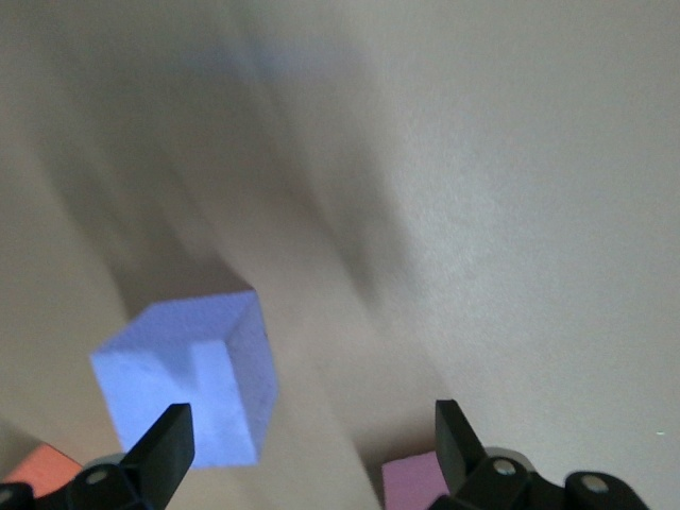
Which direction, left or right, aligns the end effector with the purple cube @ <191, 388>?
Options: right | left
left
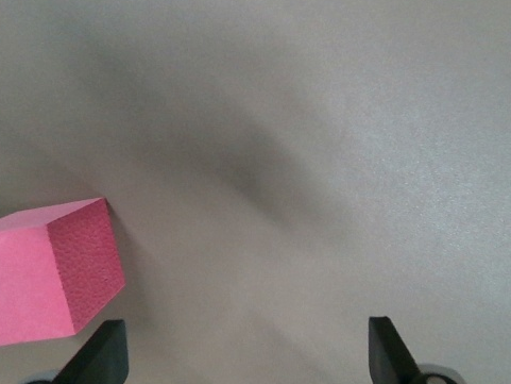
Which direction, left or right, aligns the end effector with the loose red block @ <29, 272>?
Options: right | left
left
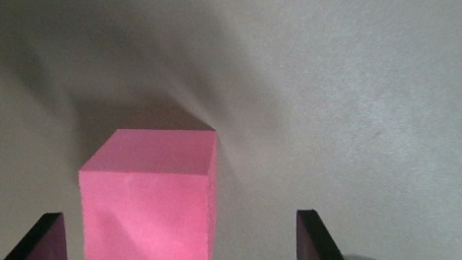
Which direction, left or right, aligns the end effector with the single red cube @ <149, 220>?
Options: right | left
left
